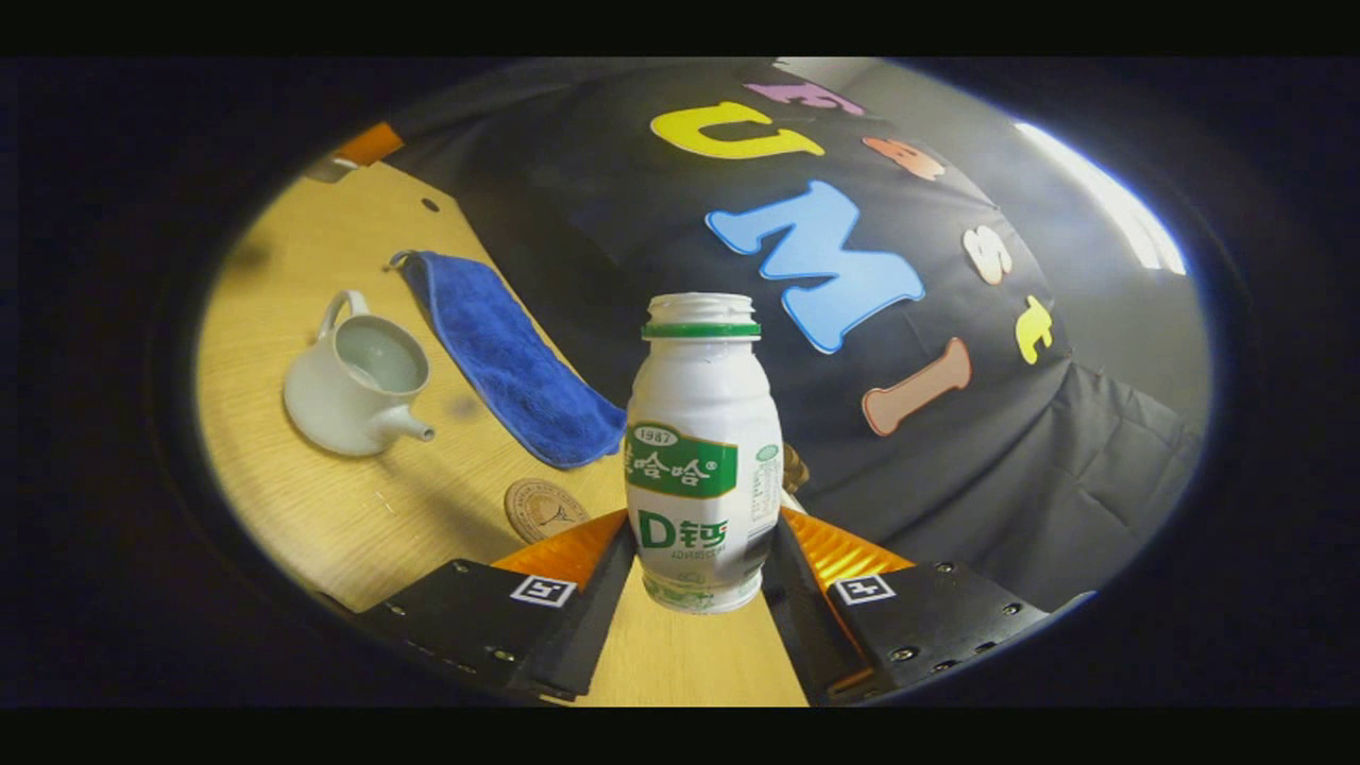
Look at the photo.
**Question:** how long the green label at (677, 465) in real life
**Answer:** My estimate is 0.039 m.

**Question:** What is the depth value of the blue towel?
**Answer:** 0.311 m or so.

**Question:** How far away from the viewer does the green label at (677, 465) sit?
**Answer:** The camera is 0.100 m from the green label at (677, 465).

